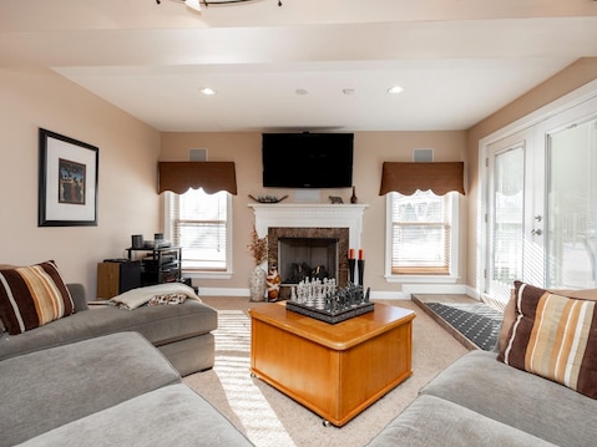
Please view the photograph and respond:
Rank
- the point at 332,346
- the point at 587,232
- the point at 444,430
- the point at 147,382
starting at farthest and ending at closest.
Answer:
the point at 587,232 → the point at 332,346 → the point at 147,382 → the point at 444,430

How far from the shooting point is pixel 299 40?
1971mm

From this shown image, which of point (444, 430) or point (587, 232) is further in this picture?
point (587, 232)

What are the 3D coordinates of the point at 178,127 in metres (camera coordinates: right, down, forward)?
(-1.70, -1.37, 4.62)

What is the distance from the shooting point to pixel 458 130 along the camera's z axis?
4531mm

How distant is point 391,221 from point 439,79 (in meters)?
2.11

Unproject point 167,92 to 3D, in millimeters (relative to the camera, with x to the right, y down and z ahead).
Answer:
(-1357, -1362, 3380)

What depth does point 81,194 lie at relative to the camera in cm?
320

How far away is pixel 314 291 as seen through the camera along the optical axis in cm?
253

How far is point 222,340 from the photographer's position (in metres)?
3.02

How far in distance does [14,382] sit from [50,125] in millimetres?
2380

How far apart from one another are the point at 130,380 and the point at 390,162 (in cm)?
409

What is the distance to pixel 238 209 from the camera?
4.77 metres

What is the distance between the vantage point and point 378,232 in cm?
465

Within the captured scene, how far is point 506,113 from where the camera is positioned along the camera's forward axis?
3623 millimetres

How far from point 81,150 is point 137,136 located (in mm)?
1087

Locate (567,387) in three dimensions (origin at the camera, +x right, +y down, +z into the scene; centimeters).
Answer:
(109, 67, 127)

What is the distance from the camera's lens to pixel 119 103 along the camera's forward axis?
145 inches

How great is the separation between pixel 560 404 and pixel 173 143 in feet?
16.2

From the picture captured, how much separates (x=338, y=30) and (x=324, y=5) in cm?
15

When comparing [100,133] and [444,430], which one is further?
[100,133]

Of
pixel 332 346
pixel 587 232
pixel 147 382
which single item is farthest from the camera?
pixel 587 232
